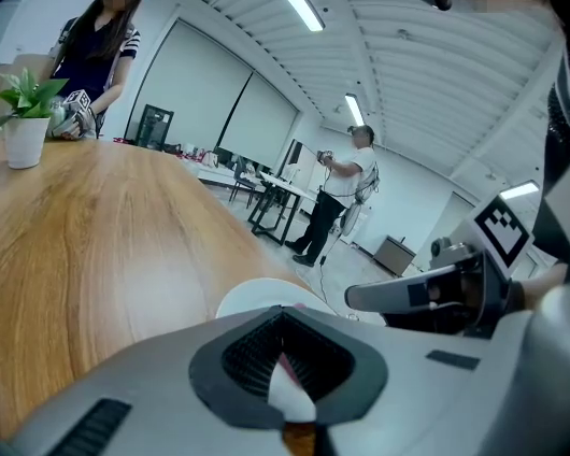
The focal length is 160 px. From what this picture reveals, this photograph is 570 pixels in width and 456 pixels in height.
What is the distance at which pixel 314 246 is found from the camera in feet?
6.609

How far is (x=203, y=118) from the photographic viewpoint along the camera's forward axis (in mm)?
2649

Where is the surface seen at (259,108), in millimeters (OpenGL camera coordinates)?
(-597, 2900, -3345)

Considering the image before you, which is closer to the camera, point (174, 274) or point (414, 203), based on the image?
point (174, 274)

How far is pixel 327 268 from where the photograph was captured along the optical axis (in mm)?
2364

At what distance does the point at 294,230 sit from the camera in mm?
3180

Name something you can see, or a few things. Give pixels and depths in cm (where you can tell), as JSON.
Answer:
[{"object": "plate", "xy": [250, 295], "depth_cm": 17.7}, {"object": "potted plant", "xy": [26, 120]}]

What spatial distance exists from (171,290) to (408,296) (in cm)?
22.3

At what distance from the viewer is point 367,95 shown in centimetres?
217.9

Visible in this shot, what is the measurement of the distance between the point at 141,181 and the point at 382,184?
184.89 inches

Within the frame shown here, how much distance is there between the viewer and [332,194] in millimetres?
1729

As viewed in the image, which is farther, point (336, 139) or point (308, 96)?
point (336, 139)

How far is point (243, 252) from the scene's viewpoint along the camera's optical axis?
0.861 ft

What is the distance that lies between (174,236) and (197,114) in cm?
353.8

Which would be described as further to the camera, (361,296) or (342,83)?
(342,83)

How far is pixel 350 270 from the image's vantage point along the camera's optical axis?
2.687 m

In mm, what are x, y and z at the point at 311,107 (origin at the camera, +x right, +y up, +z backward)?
(788, 3536, -4049)

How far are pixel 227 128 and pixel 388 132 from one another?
12.567 ft
